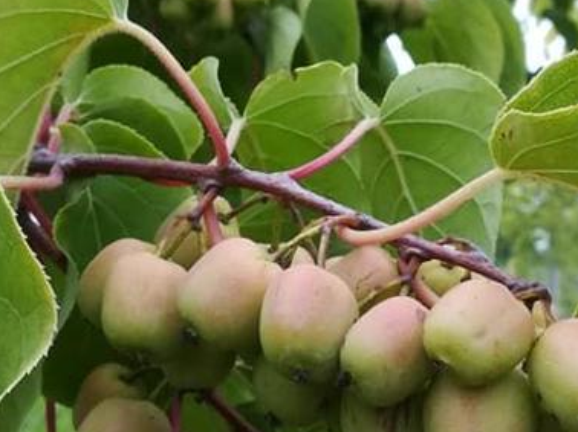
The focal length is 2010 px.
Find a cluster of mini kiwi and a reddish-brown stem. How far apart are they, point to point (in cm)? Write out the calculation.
Cluster of mini kiwi: pixel (335, 388), depth ≈ 39.7 cm
Reddish-brown stem: pixel (283, 196), depth ≈ 41.6 cm
Difference across the image ≈ 4.0 cm
Depth difference = 41.6 - 39.7 = 1.9 cm
Distance = sqrt(difference across the image^2 + depth difference^2) = sqrt(4.0^2 + 1.9^2) = 4.4 cm
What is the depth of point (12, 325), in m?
0.37
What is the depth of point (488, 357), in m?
0.36
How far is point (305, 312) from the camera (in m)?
0.38
